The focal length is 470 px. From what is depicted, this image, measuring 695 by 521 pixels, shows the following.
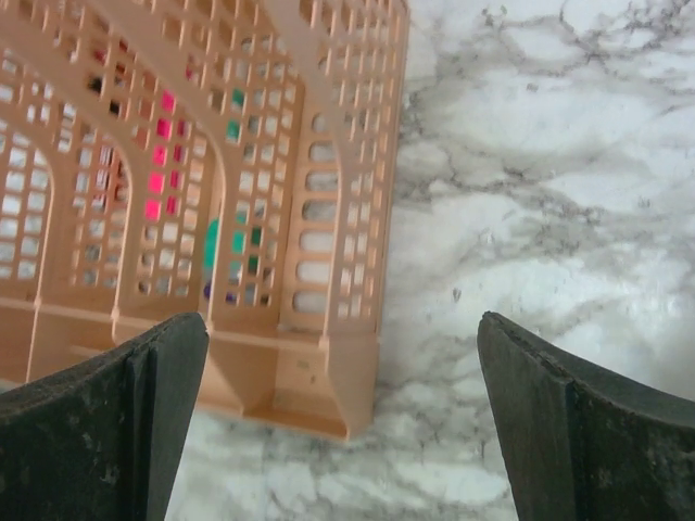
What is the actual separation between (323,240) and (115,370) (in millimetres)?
275

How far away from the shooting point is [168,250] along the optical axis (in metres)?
0.368

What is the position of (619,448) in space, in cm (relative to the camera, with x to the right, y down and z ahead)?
(4.0, 2.8, 6.8)

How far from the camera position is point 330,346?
0.272 meters

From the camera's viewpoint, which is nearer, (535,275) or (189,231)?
(535,275)

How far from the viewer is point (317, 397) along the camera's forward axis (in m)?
0.359

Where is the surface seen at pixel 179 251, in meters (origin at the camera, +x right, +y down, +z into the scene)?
(-0.133, -0.007, 0.377)

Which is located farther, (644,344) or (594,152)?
(594,152)

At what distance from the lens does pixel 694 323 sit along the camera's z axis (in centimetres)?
27.4

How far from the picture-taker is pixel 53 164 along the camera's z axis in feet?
1.207

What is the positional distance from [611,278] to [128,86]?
13.64 inches

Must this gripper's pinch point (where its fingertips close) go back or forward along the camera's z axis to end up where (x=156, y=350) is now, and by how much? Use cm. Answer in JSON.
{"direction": "back", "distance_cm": 3.4}

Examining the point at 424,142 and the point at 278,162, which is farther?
the point at 278,162

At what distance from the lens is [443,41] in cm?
35.0

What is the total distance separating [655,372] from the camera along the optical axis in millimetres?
278

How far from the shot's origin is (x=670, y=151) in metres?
0.287

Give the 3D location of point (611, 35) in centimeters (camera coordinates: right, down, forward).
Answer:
(17.5, -14.9, 30.7)

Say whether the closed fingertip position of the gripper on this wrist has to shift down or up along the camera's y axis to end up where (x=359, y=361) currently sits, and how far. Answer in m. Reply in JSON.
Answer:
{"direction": "down", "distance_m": 0.048}

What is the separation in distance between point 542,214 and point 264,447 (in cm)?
27.3

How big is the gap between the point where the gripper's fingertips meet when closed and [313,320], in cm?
22.1

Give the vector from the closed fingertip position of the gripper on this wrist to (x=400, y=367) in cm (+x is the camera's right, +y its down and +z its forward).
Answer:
(4.0, 5.7, 18.9)

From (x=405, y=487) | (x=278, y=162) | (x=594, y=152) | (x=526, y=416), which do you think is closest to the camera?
(x=526, y=416)

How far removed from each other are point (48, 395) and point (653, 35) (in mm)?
370

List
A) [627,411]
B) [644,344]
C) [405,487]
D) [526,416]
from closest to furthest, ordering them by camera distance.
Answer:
[627,411], [526,416], [644,344], [405,487]

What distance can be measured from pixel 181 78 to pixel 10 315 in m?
0.280

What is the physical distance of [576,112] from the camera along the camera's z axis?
12.23 inches

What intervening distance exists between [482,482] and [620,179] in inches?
8.56
